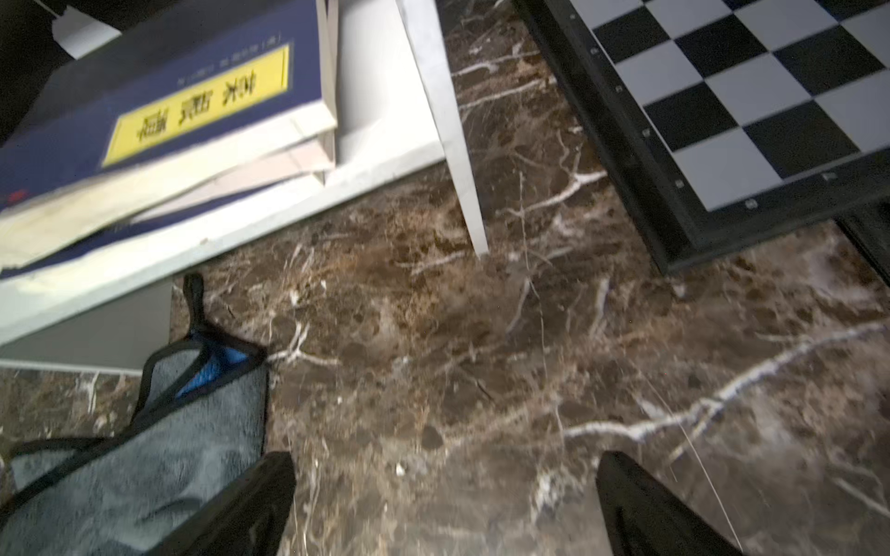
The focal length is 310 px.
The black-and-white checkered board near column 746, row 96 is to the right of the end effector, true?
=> Yes.
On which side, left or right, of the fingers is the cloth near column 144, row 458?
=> Left.
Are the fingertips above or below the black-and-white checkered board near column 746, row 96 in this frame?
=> Below.
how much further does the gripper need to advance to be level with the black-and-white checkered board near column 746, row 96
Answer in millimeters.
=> 160 mm.
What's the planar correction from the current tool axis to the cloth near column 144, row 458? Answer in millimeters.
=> 238 mm left and 134 mm down.
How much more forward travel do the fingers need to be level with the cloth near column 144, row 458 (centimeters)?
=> 9.7 cm.
